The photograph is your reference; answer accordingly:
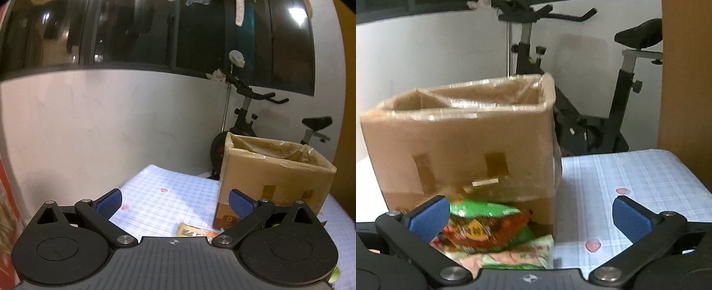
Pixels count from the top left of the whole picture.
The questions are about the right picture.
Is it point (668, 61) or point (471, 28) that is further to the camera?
point (471, 28)

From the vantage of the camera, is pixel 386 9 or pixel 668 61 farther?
pixel 386 9

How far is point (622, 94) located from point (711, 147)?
1.711 ft

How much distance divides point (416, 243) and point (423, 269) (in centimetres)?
1.2

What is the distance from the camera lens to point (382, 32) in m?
1.061

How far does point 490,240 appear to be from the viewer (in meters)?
0.297

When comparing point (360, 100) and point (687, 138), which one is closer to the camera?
point (687, 138)

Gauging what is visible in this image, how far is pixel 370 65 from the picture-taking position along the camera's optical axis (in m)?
1.058

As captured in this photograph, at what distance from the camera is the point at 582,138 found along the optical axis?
1114 mm

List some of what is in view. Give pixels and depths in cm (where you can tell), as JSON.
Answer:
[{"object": "green packet", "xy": [484, 210], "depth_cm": 30.6}, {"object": "wooden panel", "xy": [711, 40], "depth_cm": 49.2}, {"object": "exercise bike", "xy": [585, 119]}]

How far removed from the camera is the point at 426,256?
2.49 inches

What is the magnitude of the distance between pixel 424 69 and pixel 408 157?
1.096 metres

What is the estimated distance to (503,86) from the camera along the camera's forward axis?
0.501 m

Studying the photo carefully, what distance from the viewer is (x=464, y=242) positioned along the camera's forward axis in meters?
0.302

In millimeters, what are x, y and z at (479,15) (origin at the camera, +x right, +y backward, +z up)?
(-339, -1483, 813)

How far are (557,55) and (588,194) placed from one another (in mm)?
1187

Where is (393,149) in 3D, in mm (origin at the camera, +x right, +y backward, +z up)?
(-216, -362, -10)

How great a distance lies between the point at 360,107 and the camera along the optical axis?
3.501 ft
